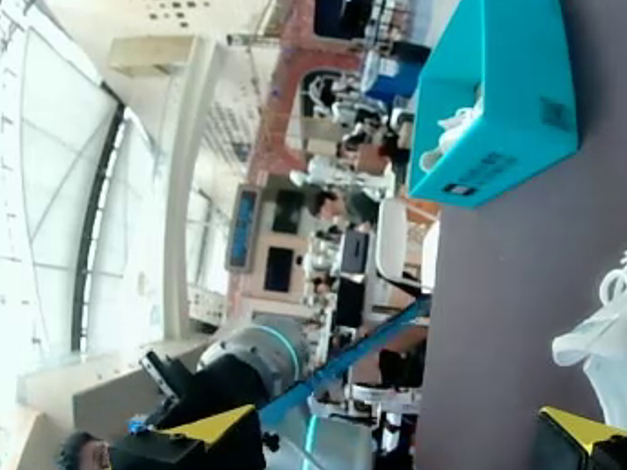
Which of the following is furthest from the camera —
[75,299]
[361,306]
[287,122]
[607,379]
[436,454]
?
[75,299]

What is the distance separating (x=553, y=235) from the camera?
0.431 meters

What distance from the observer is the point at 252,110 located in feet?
22.729

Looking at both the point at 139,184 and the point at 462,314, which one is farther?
the point at 139,184

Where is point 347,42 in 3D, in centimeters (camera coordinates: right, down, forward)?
(42.9, -334.3, 607.4)

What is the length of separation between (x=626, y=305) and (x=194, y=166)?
772.8 centimetres

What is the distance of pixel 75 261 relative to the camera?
7.169m

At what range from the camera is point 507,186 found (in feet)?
1.865

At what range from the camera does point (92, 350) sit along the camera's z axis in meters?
7.243

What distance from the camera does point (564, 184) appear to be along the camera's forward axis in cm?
41.7

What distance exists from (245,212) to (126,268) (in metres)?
2.950

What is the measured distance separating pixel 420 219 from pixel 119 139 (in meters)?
7.716

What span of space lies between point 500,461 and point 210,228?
772.5 centimetres

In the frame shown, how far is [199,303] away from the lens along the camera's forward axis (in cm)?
752.5

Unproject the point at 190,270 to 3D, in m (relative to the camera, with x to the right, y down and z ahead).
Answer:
(-2.622, 0.687, 7.811)

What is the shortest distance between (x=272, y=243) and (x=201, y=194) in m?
2.006

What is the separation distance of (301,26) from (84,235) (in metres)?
6.023

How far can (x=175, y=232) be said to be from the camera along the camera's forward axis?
742.5cm

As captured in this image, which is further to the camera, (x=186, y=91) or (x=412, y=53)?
(x=186, y=91)

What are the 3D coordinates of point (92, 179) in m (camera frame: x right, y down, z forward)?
(-4.970, -1.312, 7.450)

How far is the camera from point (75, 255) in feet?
23.525

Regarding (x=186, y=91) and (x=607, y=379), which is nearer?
(x=607, y=379)

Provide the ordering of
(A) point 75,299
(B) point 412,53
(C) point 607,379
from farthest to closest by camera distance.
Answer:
(A) point 75,299 → (B) point 412,53 → (C) point 607,379
